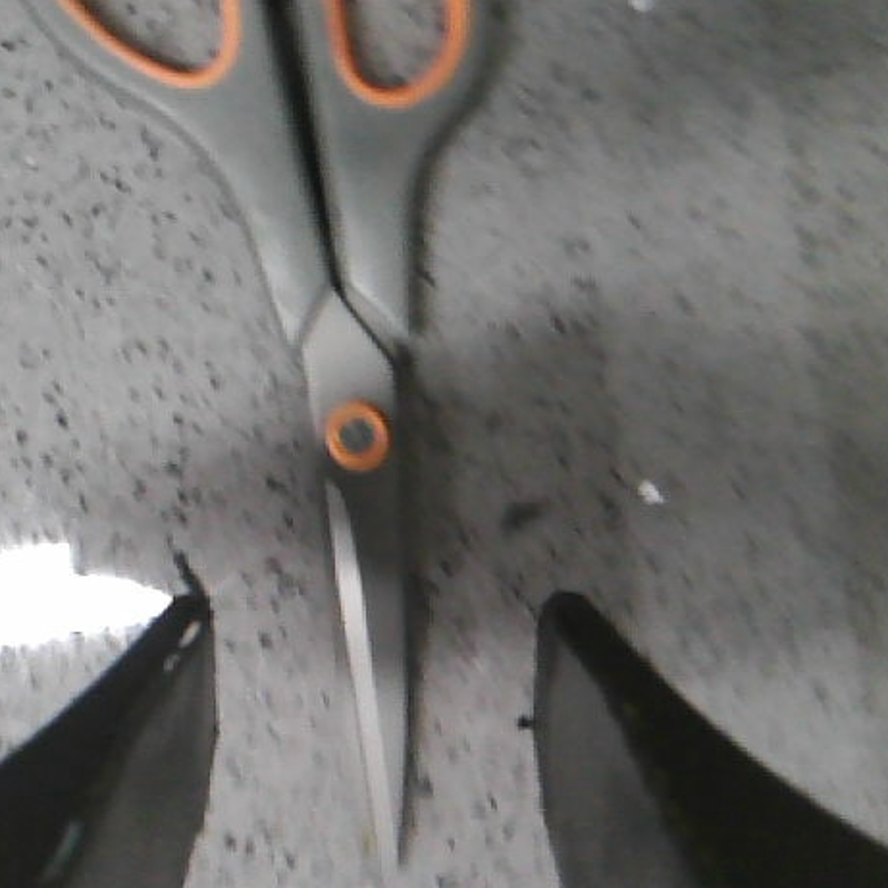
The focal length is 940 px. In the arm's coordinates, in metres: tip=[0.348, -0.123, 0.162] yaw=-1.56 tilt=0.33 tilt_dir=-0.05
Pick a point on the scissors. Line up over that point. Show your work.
Scissors: at (336, 261)
Spot straight below the gripper: (381, 575)
Gap right in the image ≈ -0.006 m
Gap up in the image ≈ 0.056 m
Image right, in the arm's axes = (cos(yaw), sin(yaw)) = (cos(-1.56), sin(-1.56)) = (0.011, -1.000)
Image up, in the arm's axes = (-sin(yaw), cos(yaw)) = (1.000, 0.011)
Move = gap right × image right + gap up × image up = -0.006 × (0.011, -1.000) + 0.056 × (1.000, 0.011) = (0.056, 0.007) m
Target = tip + move = (0.348, -0.123) + (0.056, 0.007) = (0.404, -0.116) m
Length of the move = √(0.056² + 0.007²) = 0.056 m
Already lined up (within 0.02 m)? 0.056 ≥ 0.02, so no
